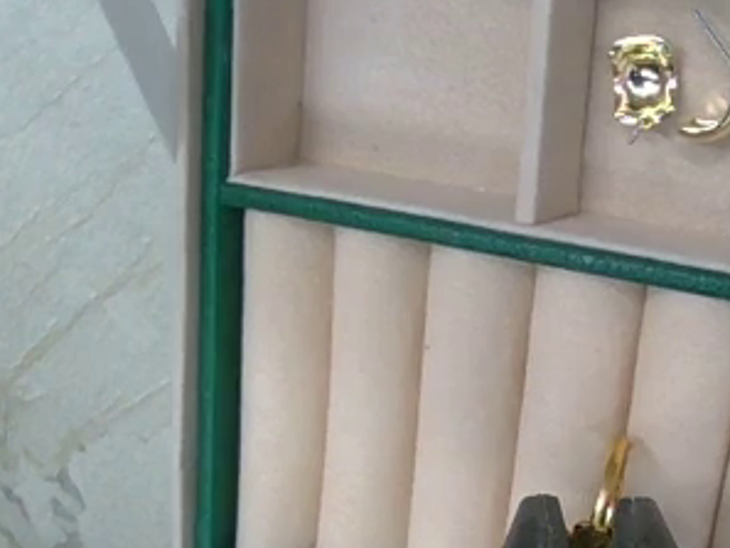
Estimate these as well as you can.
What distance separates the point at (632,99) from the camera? 154 millimetres.
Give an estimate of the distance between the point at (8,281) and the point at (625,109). 173 millimetres.
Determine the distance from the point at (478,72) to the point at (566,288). 37 millimetres.
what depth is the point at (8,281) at 277 millimetres.
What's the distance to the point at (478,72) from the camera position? 166 millimetres.
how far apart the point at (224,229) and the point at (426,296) 33 millimetres.
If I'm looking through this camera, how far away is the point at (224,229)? 174 millimetres.
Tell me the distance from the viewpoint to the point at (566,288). 153 millimetres.
